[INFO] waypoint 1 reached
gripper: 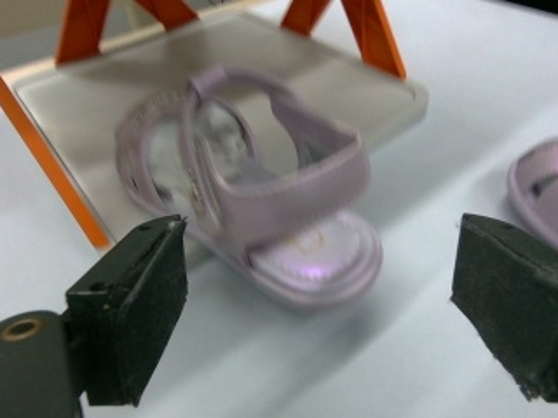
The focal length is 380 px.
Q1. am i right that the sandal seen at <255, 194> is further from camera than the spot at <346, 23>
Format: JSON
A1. {"estimate": false}

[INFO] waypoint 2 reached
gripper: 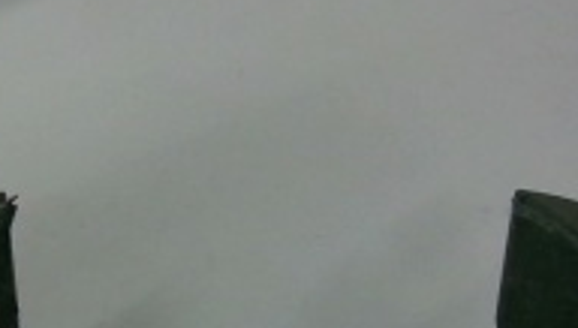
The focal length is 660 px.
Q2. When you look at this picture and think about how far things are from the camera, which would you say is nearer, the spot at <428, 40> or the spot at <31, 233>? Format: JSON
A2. {"estimate": "spot at <31, 233>"}

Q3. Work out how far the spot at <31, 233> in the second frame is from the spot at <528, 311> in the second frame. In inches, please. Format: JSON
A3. {"estimate_in": 3.6}

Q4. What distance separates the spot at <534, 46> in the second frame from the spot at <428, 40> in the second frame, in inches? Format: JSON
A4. {"estimate_in": 1.0}

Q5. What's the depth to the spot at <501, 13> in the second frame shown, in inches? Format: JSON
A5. {"estimate_in": 7.0}

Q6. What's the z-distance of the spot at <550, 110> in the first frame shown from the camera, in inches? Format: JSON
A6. {"estimate_in": 10.5}

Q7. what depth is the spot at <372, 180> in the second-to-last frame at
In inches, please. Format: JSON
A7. {"estimate_in": 9.0}

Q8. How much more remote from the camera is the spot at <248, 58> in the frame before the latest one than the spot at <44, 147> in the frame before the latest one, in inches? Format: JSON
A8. {"estimate_in": 6.1}

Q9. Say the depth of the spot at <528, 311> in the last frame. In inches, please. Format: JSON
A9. {"estimate_in": 3.4}

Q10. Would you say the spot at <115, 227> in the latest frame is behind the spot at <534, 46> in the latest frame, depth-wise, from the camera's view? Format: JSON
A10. {"estimate": false}

